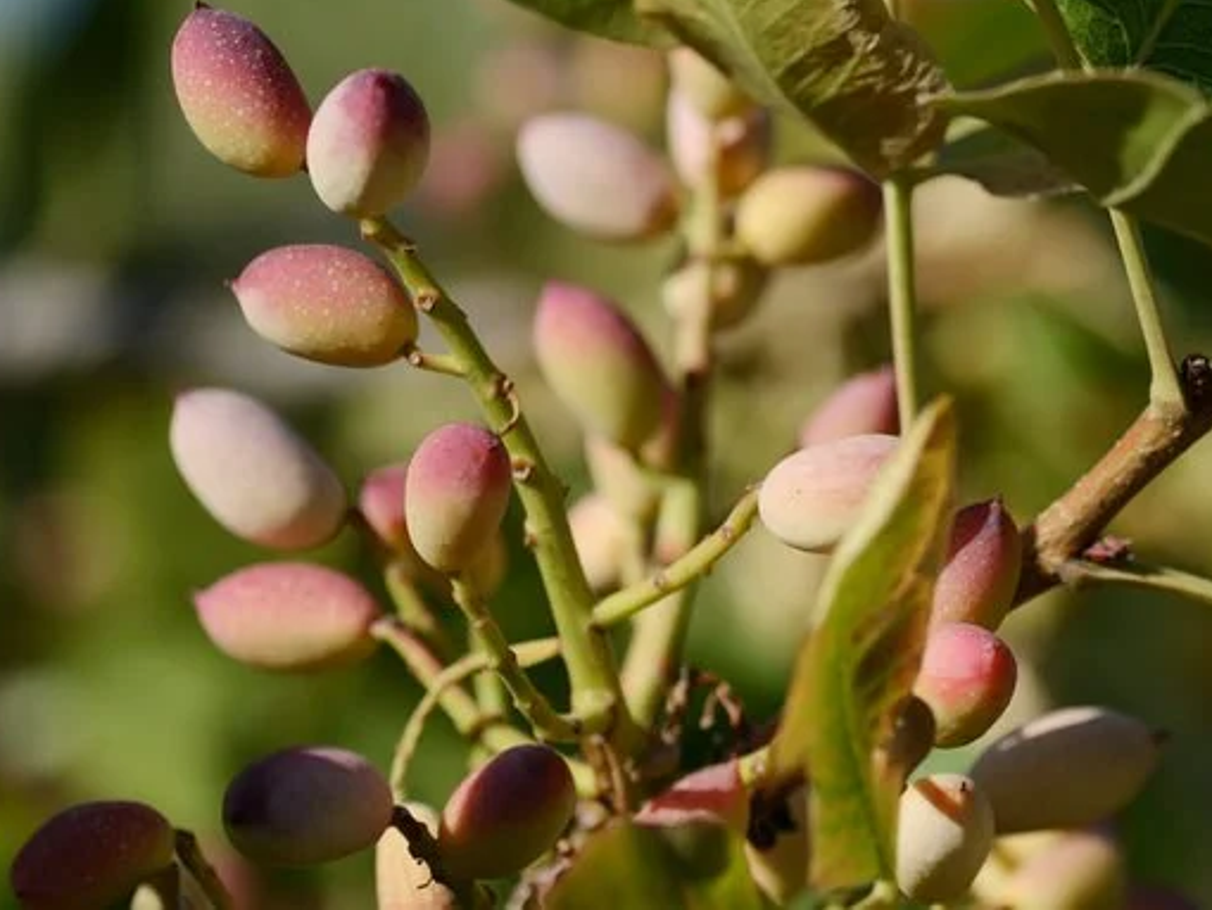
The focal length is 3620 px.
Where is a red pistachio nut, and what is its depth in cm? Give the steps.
Pixel: (1068, 768)
Edges: (987, 792), (1160, 742)
Apparent span = √((1160 - 987)² + (792 - 742)²) = 180 px
Real span ≈ 2.1 cm
Distance from the camera = focal length · real span / apparent span = 3620 · 2.1 / 180 = 42.2 cm
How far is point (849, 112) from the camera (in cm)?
37.8
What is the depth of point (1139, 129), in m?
0.333
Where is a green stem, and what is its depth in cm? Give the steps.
Pixel: (683, 462)
Edges: (645, 728), (716, 162)
Apparent span = √((716 - 645)² + (728 - 162)²) = 570 px
Real span ≈ 7.3 cm
Distance from the camera = focal length · real span / apparent span = 3620 · 7.3 / 570 = 46.4 cm
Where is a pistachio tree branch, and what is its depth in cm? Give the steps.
Pixel: (528, 485)
Edges: (386, 219), (623, 723)
Apparent span = √((623 - 386)² + (723 - 219)²) = 557 px
Real span ≈ 6.0 cm
Distance from the camera = focal length · real span / apparent span = 3620 · 6.0 / 557 = 39.0 cm
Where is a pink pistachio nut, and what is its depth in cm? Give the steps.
Pixel: (326, 305)
Edges: (236, 279), (417, 333)
Apparent span = √((417 - 236)² + (333 - 279)²) = 189 px
Real span ≈ 2.0 cm
Distance from the camera = focal length · real span / apparent span = 3620 · 2.0 / 189 = 38.3 cm
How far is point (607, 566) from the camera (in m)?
0.461
